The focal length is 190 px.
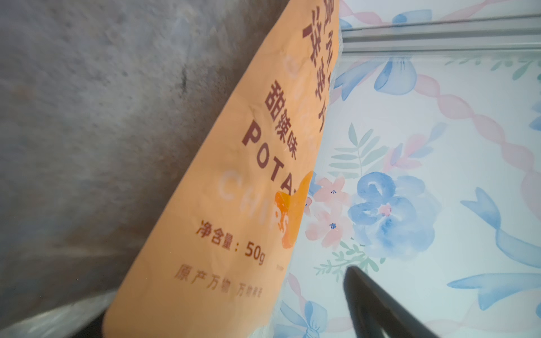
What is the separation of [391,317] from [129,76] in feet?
0.39

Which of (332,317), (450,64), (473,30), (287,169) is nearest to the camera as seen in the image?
(287,169)

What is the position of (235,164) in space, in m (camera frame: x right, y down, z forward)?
(-0.010, -0.002, 0.083)

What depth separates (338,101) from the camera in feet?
1.32

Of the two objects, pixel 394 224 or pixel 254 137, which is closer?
pixel 254 137

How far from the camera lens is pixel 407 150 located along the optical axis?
0.35 meters

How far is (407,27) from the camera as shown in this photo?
32.6 cm

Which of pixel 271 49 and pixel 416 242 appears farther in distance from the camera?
pixel 416 242

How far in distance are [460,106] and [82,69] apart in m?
0.48

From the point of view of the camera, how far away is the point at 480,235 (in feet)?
0.99

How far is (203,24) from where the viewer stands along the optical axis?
0.09 m

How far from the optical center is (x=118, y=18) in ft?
0.20

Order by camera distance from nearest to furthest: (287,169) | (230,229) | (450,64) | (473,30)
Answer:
(230,229), (287,169), (473,30), (450,64)

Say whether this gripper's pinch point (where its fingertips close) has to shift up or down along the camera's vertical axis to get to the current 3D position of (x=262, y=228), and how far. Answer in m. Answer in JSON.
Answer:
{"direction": "up", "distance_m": 0.022}

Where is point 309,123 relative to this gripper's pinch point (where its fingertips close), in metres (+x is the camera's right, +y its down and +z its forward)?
(0.035, -0.081, 0.039)

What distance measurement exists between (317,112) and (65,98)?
0.14 meters

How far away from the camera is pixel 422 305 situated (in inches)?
12.94

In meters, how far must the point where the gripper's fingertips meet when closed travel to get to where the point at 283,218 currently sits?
0.04

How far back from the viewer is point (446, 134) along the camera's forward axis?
0.33m

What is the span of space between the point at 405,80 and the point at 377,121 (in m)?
0.08

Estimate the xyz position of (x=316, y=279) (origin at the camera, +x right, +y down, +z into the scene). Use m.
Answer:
(0.129, 0.231, 0.424)

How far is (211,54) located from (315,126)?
88 mm

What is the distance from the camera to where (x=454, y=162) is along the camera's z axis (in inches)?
12.63

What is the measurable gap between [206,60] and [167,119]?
1.33 inches

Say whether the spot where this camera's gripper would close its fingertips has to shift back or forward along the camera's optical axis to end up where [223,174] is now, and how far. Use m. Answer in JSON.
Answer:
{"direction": "back", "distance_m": 0.017}

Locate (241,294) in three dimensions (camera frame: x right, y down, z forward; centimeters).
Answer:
(-0.8, 5.6, 9.0)
